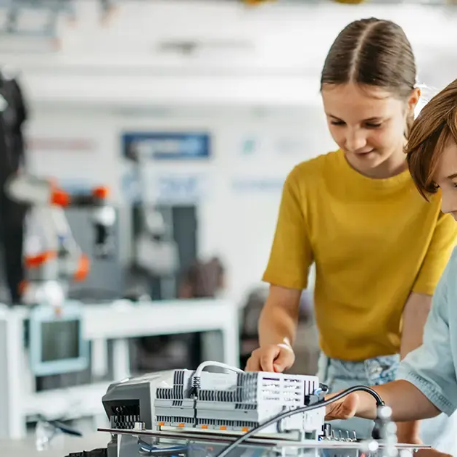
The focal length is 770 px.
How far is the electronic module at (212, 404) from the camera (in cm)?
89.0
